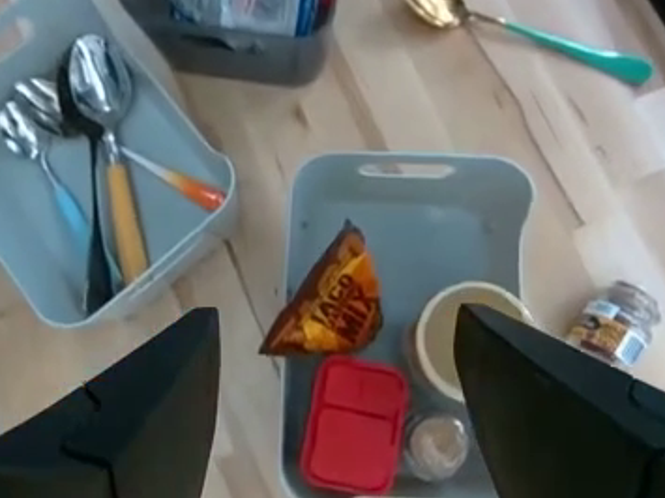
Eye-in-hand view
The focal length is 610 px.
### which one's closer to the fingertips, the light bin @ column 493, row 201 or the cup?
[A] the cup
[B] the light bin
A

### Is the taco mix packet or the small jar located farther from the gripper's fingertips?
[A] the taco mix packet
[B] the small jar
B

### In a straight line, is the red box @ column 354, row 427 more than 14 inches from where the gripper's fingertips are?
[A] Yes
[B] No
B

